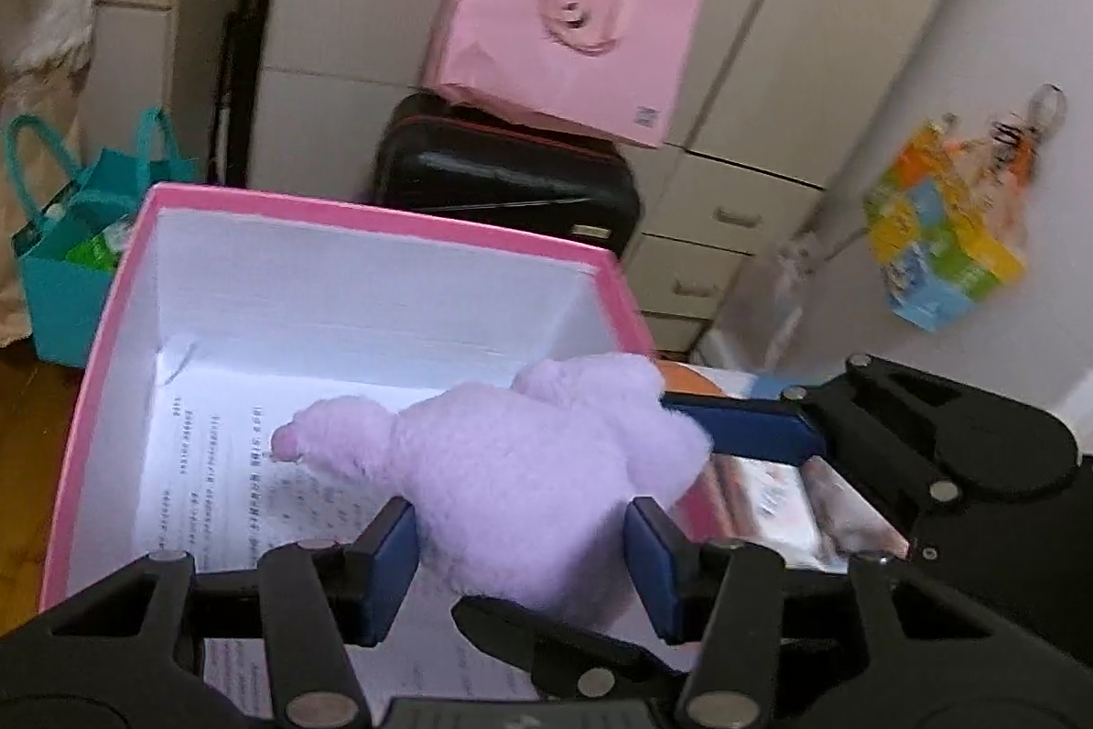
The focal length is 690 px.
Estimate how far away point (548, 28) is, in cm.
79.9
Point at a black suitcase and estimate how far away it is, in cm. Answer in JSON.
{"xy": [451, 161], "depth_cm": 82.4}
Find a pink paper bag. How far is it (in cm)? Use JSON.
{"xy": [563, 29], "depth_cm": 80.2}
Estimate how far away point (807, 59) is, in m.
1.001
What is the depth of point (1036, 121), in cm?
75.9
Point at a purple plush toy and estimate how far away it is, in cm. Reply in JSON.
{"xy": [522, 480], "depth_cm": 15.3}
